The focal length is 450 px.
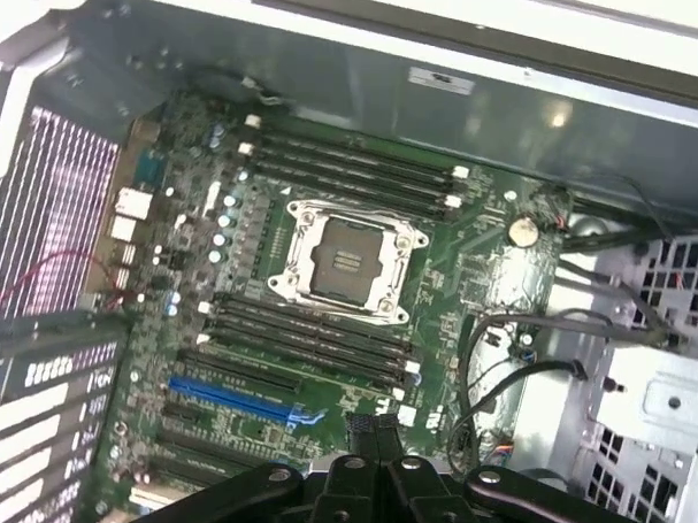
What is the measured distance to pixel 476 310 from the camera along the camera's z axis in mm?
318

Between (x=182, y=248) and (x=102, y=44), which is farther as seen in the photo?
(x=182, y=248)

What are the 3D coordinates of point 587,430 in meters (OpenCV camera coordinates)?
(0.173, 0.123, 0.325)

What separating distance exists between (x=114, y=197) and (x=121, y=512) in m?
0.228

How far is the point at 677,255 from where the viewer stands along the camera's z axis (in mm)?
289

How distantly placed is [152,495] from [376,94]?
306mm

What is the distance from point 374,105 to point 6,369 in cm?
24.0

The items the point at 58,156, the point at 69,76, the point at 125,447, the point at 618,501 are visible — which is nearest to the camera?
the point at 69,76

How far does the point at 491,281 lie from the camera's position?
318mm

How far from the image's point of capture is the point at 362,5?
17.6 cm

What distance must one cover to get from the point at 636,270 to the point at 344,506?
1.062 feet

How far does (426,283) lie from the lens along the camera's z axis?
320mm

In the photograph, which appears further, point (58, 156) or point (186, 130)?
point (186, 130)

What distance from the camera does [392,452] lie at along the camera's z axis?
0.398ft

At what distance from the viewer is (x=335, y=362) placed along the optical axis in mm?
320

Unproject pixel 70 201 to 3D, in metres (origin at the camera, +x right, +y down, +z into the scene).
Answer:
(-0.165, -0.035, 0.266)

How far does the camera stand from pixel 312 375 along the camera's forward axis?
0.322m

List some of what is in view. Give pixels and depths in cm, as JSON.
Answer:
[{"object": "processor socket", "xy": [342, 258], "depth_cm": 32.1}]
